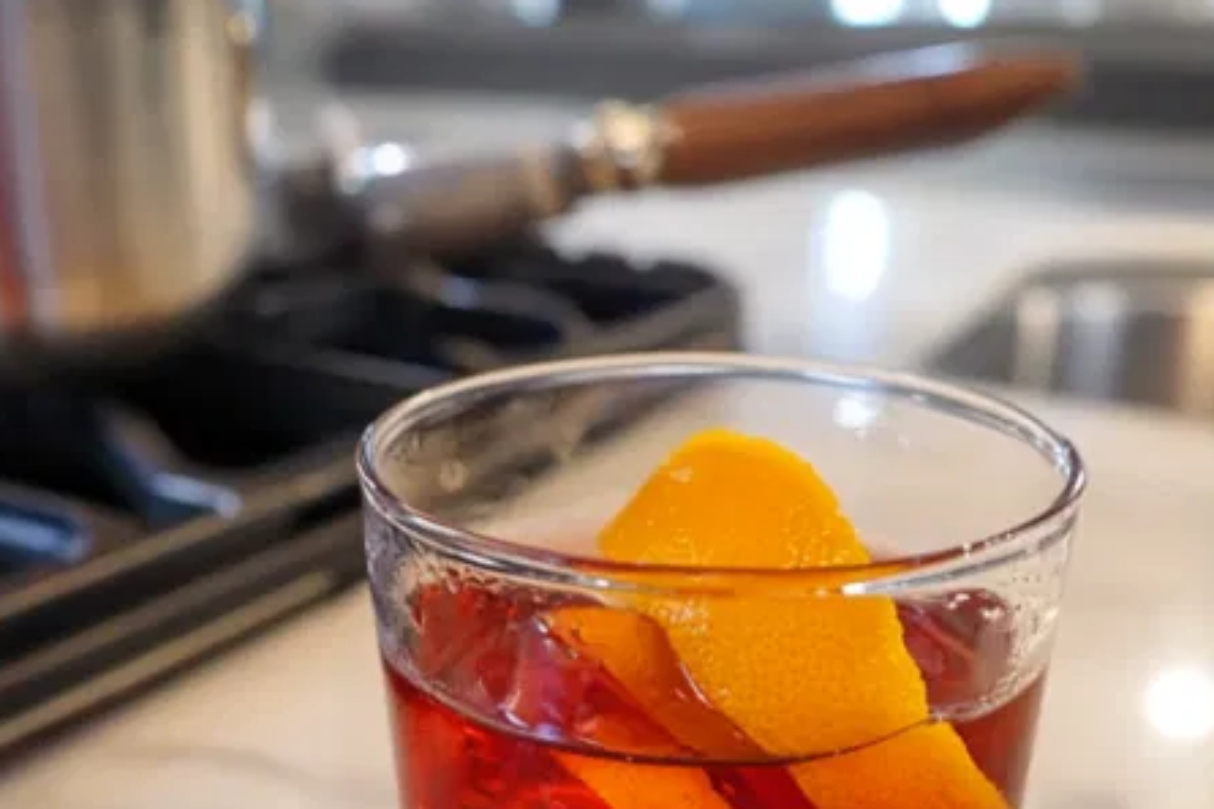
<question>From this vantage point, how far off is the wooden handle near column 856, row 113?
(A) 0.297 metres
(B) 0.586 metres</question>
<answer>B</answer>
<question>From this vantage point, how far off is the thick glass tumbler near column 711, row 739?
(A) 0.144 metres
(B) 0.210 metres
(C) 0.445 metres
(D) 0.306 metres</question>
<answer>D</answer>
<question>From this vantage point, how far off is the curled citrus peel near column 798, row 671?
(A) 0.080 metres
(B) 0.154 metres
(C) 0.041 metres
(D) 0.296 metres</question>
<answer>D</answer>
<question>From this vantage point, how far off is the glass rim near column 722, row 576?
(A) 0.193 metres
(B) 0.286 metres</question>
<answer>B</answer>
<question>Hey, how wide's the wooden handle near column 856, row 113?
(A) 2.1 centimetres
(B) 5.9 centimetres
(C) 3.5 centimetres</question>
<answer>A</answer>
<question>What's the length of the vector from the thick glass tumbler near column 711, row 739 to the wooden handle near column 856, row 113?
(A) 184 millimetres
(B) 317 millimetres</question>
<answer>B</answer>
